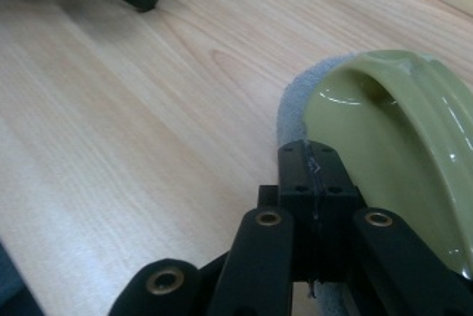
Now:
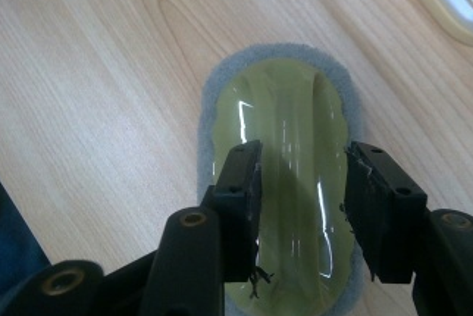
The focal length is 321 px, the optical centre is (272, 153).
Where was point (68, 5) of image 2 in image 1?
[116, 73]
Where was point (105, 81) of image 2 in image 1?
[162, 137]
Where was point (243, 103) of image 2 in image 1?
moved
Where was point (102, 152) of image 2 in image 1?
[166, 217]
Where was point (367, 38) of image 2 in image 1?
[436, 52]
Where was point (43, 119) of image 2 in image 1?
[88, 192]
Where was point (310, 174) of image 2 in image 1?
moved
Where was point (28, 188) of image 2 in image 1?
[67, 286]
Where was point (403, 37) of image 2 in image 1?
[470, 45]
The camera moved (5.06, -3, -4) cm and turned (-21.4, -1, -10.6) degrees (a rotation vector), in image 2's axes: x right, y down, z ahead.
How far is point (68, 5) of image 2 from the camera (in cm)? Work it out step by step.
In image 1: (116, 73)
Lens distortion: small
With the camera's turn undone = (116, 73) rotated by (21.4, 1, 10.6) degrees = (124, -109)
Parallax in y = -109 - 5 = -114 px
Pixels from centre = -109 - 153 = -262 px
Depth = (focal length * move down - pixels from centre * move ahead) / parallax = (321 * (-3) - (-262) * (-4)) / (-114) = (-963 - 1048) / (-114) = -2011 / (-114) = 17.6 cm
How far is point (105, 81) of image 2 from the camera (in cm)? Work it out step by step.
In image 1: (162, 137)
Lens distortion: small
With the camera's turn undone = (162, 137) rotated by (21.4, 1, 10.6) degrees = (174, -13)
Parallax in y = -13 - 81 = -94 px
Pixels from centre = -13 - 153 = -166 px
Depth = (focal length * move down - pixels from centre * move ahead) / parallax = (321 * (-3) - (-166) * (-4)) / (-94) = (-963 - 664) / (-94) = -1627 / (-94) = 17.3 cm
